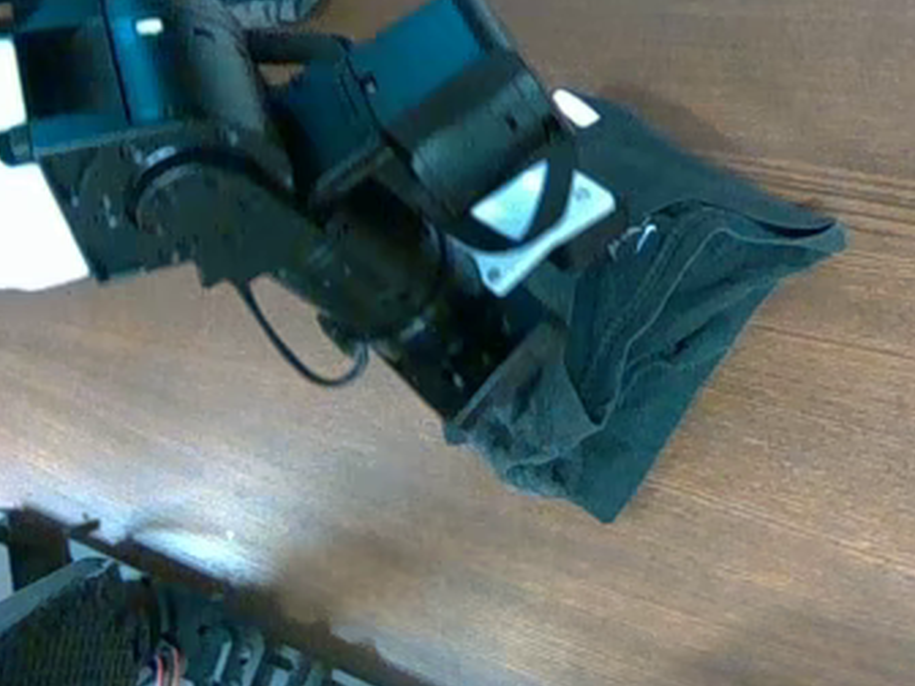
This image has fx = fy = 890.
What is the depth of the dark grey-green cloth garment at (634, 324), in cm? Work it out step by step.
Real size ~ 21.2 cm
Endpoints: (544, 495), (716, 170)
Apparent size = sqrt((716 - 544)**2 + (495 - 170)**2) = 368 px
Depth = focal length * real size / apparent size = 890 * 21.2 / 368 = 51.3 cm
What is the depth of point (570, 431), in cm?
47.5
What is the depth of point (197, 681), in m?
0.533
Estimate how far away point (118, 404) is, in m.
0.686
